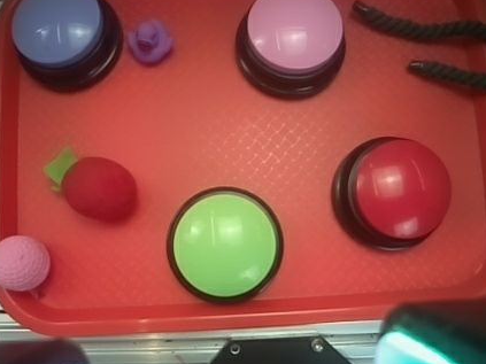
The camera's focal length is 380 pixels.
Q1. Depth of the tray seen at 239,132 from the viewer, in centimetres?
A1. 30.9 centimetres

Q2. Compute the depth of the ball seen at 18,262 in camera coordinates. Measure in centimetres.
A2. 26.3 centimetres

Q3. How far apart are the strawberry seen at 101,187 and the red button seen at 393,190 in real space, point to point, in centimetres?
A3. 20.7 centimetres

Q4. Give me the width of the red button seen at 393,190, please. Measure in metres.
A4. 0.073 metres

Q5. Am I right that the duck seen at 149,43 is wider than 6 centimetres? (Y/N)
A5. N

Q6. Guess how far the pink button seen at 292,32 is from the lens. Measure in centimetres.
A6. 28.5 centimetres

